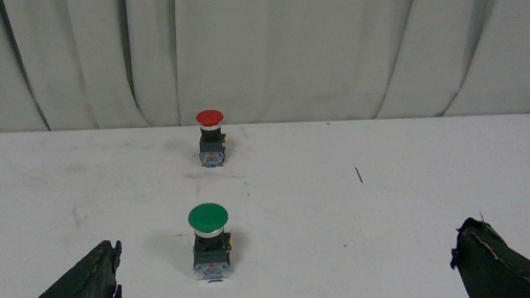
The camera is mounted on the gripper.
The green button: left or right of the hand? Tell me briefly. -> Left.
how much further forward from the fingertips to the green button
Answer in a sentence. -> That'd be 23.3 cm.
